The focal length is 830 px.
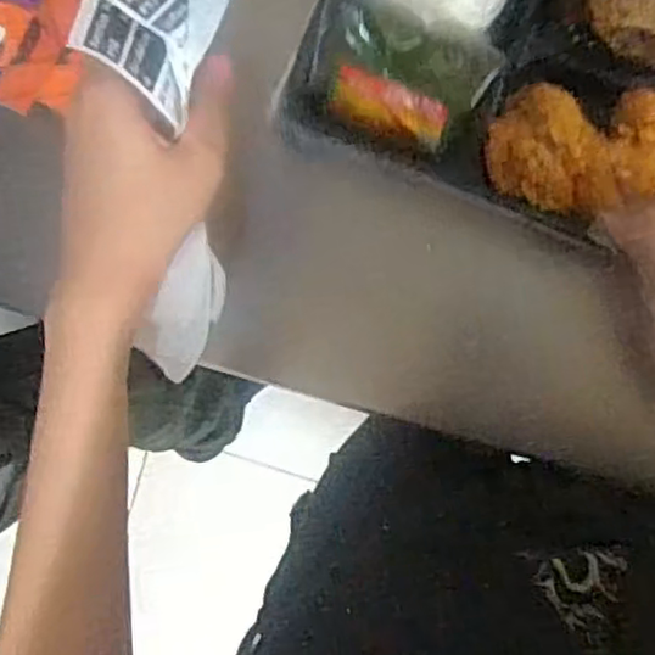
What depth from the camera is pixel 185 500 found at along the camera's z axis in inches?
52.85

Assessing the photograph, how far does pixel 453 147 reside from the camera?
454 millimetres

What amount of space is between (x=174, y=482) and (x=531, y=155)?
1034mm

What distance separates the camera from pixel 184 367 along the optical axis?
38.7cm

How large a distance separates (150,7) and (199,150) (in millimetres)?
56

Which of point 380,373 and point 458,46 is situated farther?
point 380,373

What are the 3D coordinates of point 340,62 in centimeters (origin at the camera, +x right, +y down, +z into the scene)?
(0.7, -14.3, 44.6)

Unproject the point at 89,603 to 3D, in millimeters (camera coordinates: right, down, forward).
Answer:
(-92, 107, 323)

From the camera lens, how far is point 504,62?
1.432 feet

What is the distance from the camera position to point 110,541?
1.096 ft

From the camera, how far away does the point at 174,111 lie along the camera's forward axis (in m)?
0.318

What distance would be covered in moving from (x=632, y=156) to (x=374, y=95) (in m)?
0.137

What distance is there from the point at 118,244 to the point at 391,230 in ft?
1.224

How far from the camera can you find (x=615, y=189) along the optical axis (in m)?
0.430

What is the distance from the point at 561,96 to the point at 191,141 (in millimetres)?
208

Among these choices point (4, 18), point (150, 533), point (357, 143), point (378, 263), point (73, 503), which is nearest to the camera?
point (73, 503)

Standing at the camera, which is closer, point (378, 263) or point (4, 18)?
point (4, 18)

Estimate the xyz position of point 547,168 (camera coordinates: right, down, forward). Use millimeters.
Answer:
(112, -81, 427)

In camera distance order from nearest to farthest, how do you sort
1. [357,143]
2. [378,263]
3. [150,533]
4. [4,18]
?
1. [4,18]
2. [357,143]
3. [378,263]
4. [150,533]

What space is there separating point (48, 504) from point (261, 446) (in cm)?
107.2

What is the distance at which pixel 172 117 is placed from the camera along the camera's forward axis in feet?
1.036

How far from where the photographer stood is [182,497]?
1.341 meters
